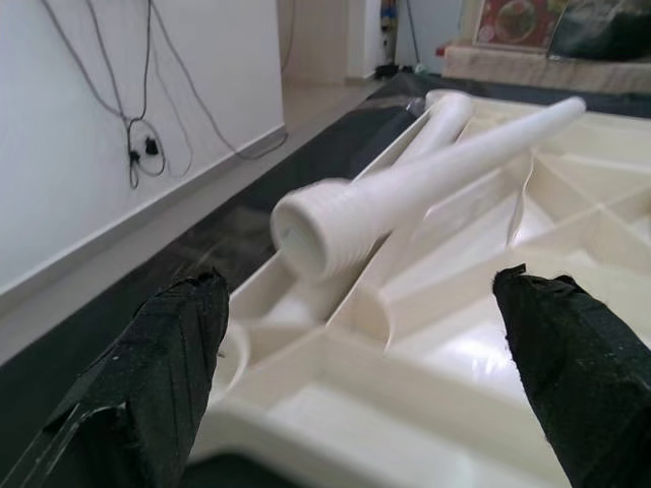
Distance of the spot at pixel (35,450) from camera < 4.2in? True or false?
True.
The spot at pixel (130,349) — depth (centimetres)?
6.7cm.
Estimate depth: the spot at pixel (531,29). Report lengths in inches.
36.3in.
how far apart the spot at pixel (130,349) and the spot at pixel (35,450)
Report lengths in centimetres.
1.7cm.
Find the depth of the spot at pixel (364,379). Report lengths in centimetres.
15.4cm.
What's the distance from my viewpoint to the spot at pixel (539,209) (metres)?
0.276m.
